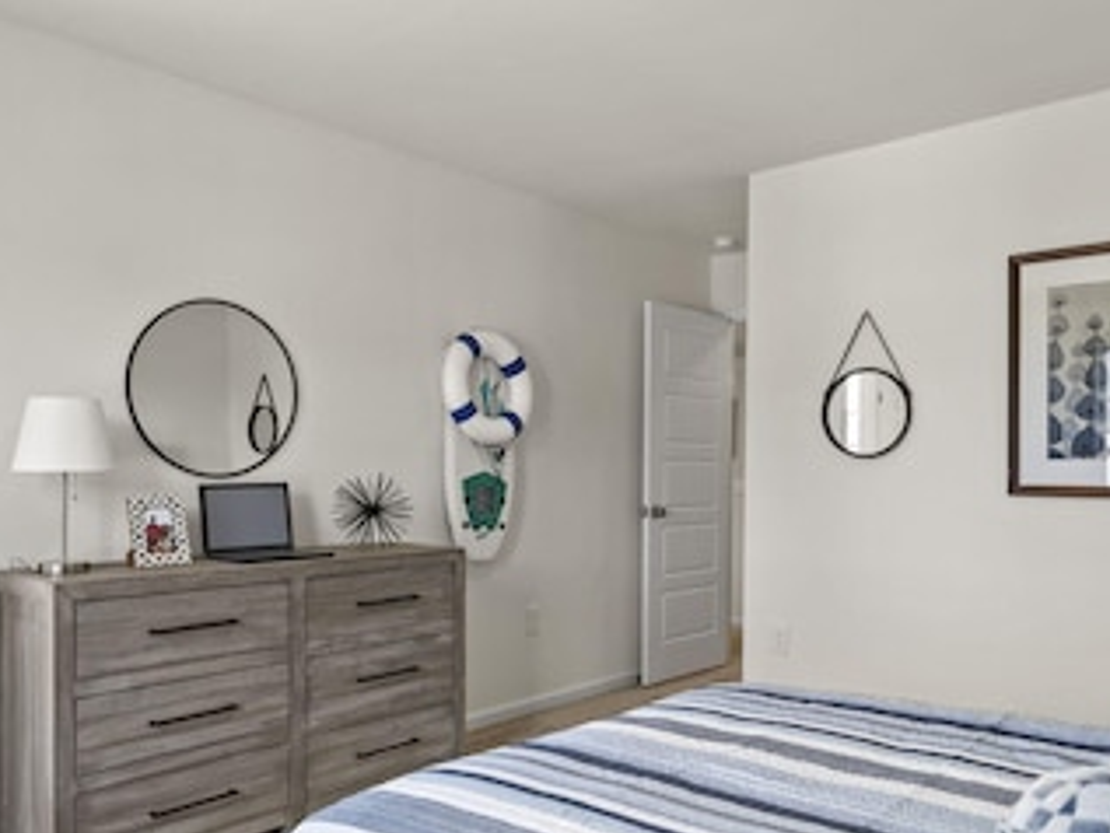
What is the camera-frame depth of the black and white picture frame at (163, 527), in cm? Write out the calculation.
Edges: (159, 494), (159, 567)
True span across the line of sight ≈ 22.3 cm
Apparent span = 567 − 494 = 73 px
Focal length ≈ 990 px
Distance = focal length × true span ÷ apparent span = 990 × 22.3 ÷ 73 = 302.4 cm
